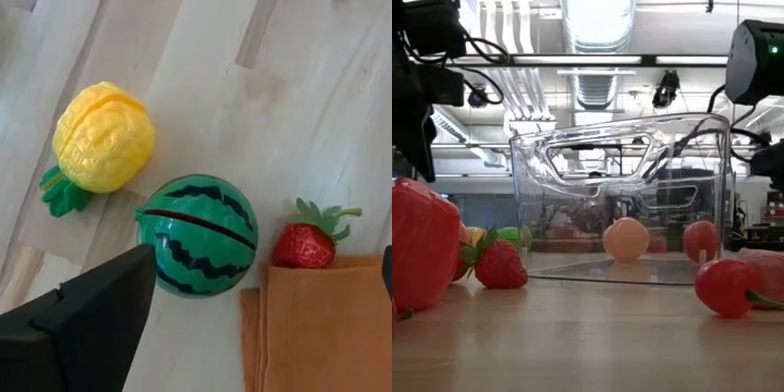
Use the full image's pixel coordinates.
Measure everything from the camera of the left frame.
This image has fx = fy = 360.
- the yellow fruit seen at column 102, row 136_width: 0.048 metres.
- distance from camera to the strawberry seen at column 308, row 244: 0.187 metres.
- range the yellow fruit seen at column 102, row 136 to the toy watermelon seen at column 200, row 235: 0.070 metres.
